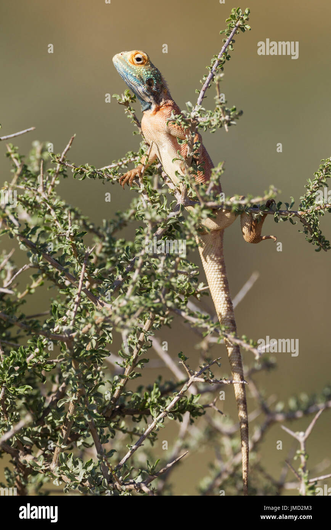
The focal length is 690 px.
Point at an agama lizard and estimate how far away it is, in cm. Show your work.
Pixel: (217, 225)
Edge pixels: (141, 53), (246, 492)
Size in the image = √((246 - 141)² + (492 - 53)²) = 451 px
True size ≈ 21.0 cm
Distance from the camera = focal length · true size / size in the image = 690 · 21.0 / 451 = 32.1 cm
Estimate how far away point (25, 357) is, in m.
0.238
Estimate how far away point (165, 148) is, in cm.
33.1
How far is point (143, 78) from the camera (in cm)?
34.1
